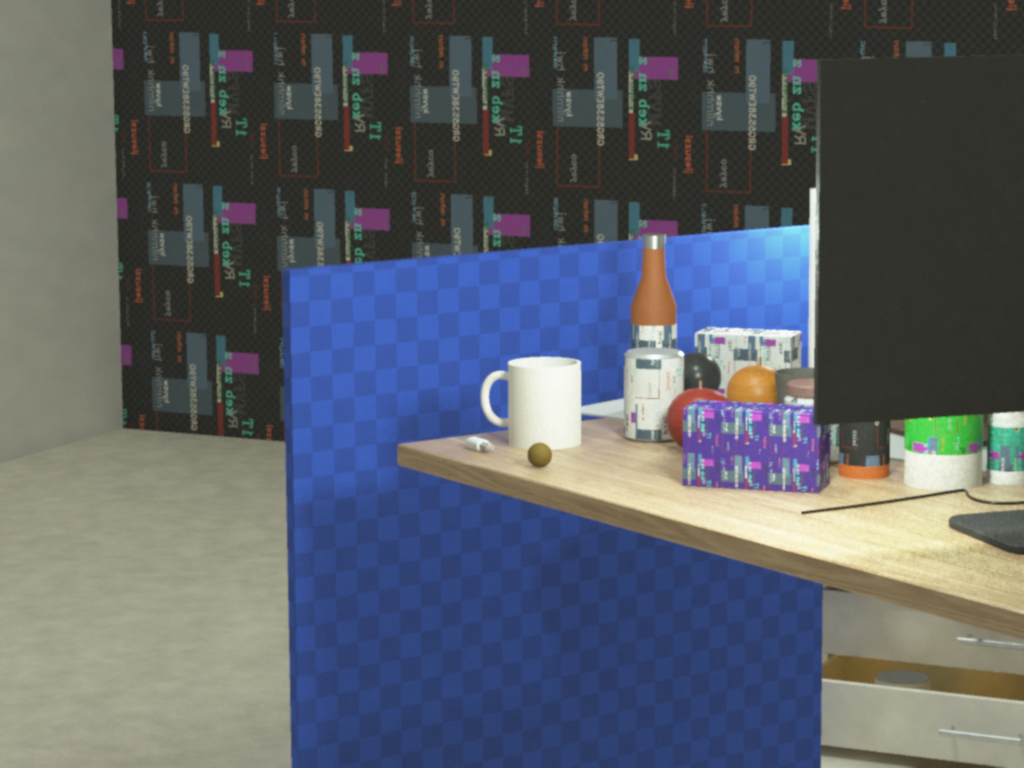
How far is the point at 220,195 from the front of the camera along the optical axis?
23.718ft

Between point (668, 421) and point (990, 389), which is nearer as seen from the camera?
point (990, 389)

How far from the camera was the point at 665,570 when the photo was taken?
4.138 meters

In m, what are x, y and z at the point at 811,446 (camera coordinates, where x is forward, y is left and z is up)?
(3.228, -0.336, -0.070)

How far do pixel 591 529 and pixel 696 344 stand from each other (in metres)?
0.328

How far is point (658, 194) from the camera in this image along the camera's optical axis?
6710 millimetres

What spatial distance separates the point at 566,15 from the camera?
6.746m

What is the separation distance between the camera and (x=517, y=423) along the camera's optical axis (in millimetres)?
3527

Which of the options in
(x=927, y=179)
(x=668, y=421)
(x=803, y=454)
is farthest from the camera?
(x=668, y=421)

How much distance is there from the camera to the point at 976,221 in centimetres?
292.6

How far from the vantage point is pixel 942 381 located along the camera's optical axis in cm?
294.0

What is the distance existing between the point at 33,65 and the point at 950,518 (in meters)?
4.374

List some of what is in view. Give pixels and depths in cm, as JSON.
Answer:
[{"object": "ball", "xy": [539, 455], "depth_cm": 338.5}, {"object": "plug", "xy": [479, 444], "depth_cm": 350.2}]

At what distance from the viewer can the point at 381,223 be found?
23.100ft

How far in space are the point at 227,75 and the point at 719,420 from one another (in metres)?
4.105

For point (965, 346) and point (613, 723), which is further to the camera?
point (613, 723)

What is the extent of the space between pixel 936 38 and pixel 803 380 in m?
3.093

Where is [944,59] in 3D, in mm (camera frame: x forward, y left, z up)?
(2887, -434, 325)
